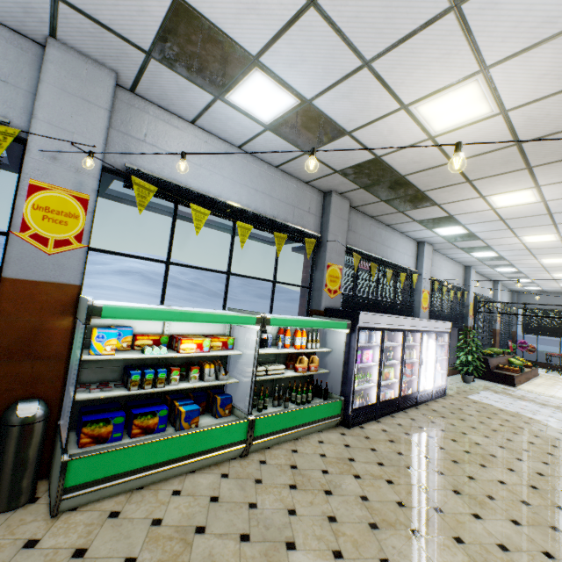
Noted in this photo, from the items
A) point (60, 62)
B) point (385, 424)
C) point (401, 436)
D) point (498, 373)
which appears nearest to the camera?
point (60, 62)

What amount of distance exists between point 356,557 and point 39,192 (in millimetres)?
4976

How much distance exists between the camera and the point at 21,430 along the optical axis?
276cm

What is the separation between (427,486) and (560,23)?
5.33 meters

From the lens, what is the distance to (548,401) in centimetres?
949

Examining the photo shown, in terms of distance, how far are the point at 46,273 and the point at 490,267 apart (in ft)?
51.3

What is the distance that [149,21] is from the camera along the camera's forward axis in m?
2.90

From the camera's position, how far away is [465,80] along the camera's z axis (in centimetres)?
319

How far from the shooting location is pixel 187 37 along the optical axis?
9.95 feet

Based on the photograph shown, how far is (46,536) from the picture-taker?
249 cm

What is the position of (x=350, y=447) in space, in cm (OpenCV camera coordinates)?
(118, 281, 475)

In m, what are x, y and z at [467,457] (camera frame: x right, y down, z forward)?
(3.21, 3.04, 4.83)

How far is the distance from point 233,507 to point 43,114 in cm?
487

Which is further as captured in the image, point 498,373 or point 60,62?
point 498,373

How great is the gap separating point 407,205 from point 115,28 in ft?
20.7

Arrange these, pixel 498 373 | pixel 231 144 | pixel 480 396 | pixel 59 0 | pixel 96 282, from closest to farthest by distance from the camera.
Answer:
pixel 59 0, pixel 231 144, pixel 480 396, pixel 498 373, pixel 96 282

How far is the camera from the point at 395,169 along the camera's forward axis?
5254mm

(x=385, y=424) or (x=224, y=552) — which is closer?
(x=224, y=552)

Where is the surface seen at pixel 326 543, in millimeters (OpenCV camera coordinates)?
(440, 2559, 2734)

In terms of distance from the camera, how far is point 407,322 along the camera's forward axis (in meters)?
7.00

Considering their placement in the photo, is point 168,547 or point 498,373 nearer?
point 168,547

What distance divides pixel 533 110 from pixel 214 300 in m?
47.5

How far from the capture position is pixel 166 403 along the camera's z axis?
13.0 feet
